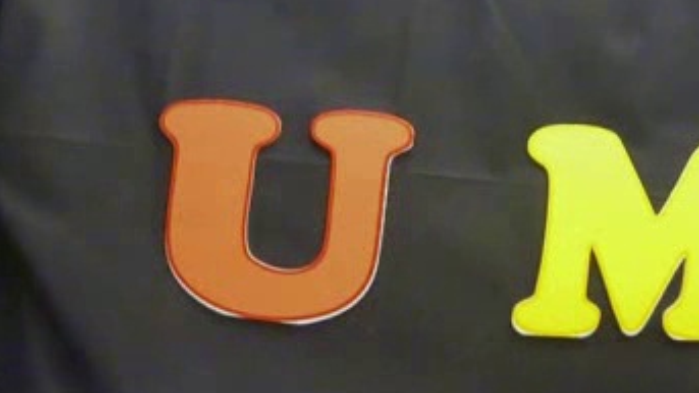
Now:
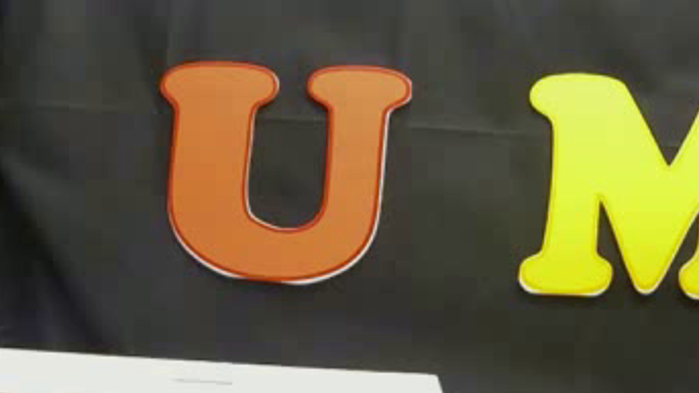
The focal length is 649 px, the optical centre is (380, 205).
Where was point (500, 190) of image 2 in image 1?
[495, 236]
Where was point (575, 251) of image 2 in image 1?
[566, 295]
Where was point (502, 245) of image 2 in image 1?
[495, 289]
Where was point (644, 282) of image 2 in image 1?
[630, 324]
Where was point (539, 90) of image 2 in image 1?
[536, 140]
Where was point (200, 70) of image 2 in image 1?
[201, 107]
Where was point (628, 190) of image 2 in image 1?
[618, 238]
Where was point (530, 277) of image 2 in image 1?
[522, 320]
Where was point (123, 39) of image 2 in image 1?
[120, 71]
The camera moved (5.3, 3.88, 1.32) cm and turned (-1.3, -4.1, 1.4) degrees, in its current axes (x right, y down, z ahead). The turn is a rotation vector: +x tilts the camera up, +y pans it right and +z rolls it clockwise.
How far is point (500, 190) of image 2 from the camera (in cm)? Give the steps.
Same point in image 1: (495, 236)
Lens distortion: small
With the camera's turn undone = (495, 236) rotated by (1.3, 4.1, -1.4) degrees = (544, 218)
Shift in x = 544 − 500 = 44 px
Pixels from centre = 544 − 380 = 164 px
Depth = (focal length × move right − pixels from centre × move ahead) / shift = (649 × 5.3 − 164 × 1.32) / 44 = (3439.7 − 216.48) / 44 = 3223.22 / 44 = 73.3 cm
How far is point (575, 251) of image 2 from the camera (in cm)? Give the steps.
Same point in image 1: (566, 295)
Lens distortion: too large to triangulate
Depth by eye ≈ 70.9 cm
